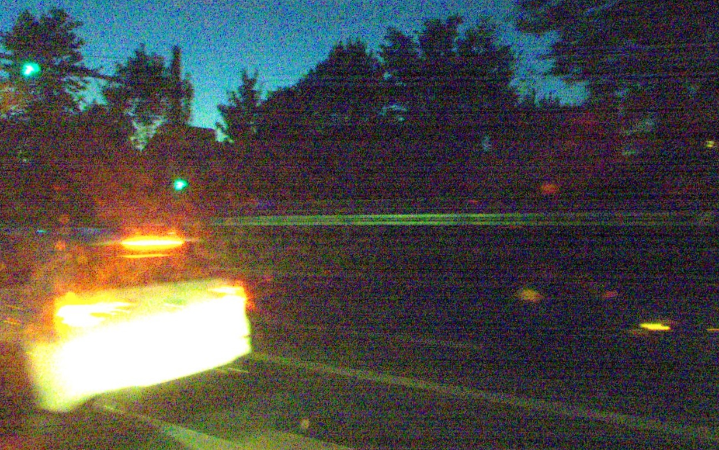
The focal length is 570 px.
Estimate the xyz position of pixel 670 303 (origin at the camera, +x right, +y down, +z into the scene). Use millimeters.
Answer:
(6011, 1443, 10786)

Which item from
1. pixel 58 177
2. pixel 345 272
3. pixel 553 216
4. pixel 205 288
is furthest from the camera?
pixel 58 177

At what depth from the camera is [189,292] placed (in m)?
4.49

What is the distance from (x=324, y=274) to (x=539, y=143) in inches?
992

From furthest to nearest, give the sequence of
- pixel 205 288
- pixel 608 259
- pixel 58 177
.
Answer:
pixel 58 177, pixel 608 259, pixel 205 288

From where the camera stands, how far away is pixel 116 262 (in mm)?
4454

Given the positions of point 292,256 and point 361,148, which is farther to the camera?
point 361,148

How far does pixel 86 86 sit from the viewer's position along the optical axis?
36207mm

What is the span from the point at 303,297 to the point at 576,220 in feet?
22.3

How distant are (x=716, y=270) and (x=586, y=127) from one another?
6.64 metres

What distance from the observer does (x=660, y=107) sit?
16428mm

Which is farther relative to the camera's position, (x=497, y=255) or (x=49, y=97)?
(x=49, y=97)

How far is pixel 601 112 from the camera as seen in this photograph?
1654 centimetres

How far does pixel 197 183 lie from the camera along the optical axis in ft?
86.5

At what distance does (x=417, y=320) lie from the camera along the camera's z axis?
350 inches

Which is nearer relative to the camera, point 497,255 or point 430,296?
point 430,296

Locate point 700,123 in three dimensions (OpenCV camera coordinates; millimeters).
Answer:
(10357, -2958, 16825)

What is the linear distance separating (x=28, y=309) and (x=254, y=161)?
21.6 metres

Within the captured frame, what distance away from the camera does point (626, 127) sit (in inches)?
657

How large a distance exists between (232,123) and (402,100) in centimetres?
2001

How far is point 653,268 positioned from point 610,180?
15.5ft

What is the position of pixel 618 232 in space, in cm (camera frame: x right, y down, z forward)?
(739, 20, 1599)

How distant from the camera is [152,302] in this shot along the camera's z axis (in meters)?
4.23
